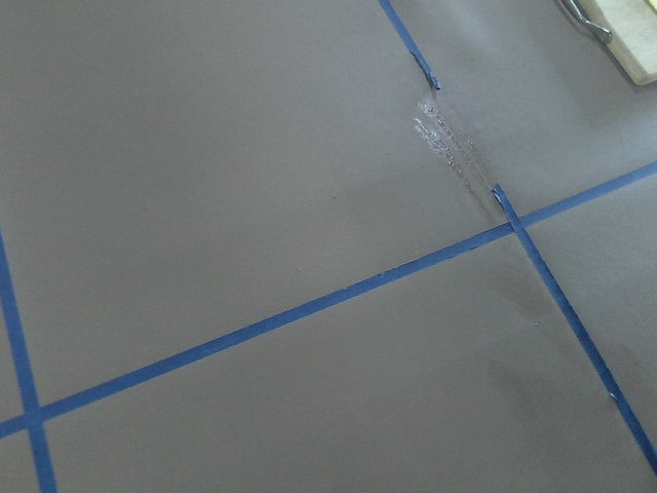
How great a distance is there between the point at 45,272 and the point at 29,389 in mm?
86

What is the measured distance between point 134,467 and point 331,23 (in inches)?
16.93

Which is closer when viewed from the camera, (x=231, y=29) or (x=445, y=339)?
(x=445, y=339)

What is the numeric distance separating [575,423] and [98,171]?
17.01 inches

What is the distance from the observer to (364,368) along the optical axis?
0.365 m

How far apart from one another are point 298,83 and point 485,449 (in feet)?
1.152

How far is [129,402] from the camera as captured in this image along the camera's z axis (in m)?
0.338

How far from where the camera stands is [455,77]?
47.6 cm

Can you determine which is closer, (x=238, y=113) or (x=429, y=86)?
(x=238, y=113)

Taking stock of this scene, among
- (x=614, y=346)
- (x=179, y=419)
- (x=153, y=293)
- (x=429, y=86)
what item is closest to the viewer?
(x=179, y=419)

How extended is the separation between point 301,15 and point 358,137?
0.149m

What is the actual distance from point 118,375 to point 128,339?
0.026m

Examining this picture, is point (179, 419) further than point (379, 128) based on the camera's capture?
No

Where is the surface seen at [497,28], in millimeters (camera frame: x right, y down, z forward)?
(179, -235, 507)

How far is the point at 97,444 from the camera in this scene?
0.326m

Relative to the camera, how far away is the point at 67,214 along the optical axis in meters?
0.380

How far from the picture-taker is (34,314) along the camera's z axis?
1.151 ft

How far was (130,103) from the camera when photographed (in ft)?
1.387

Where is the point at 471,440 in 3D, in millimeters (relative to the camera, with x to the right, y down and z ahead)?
(106, 142, 355)

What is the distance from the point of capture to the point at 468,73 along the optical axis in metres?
0.480

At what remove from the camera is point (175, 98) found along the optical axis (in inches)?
16.92

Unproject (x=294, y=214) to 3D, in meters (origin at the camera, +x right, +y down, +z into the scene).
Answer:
(-0.029, -0.030, 0.403)

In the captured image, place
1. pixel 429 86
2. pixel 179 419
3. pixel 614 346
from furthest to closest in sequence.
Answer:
pixel 429 86, pixel 614 346, pixel 179 419
